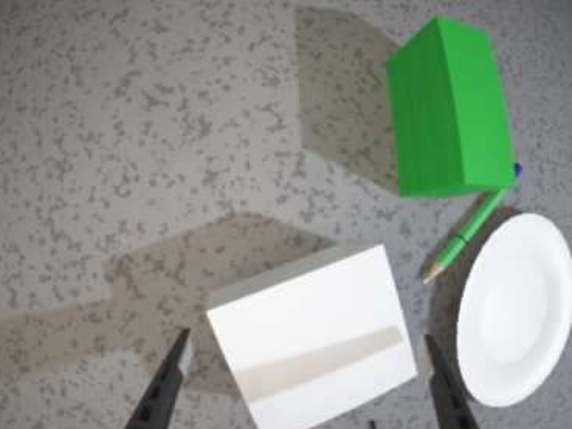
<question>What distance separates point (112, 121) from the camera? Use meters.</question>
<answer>Its depth is about 0.156 m.</answer>
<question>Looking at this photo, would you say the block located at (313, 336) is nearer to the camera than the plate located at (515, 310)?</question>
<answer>yep</answer>
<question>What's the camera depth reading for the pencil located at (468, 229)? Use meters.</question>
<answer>About 0.185 m from the camera.</answer>
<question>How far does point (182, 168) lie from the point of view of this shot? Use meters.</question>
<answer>The depth is 0.162 m.</answer>
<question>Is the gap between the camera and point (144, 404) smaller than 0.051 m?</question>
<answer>nope</answer>
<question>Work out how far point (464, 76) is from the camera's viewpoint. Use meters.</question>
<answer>Depth: 0.135 m.</answer>
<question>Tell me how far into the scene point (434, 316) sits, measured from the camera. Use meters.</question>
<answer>Maybe 0.185 m.</answer>
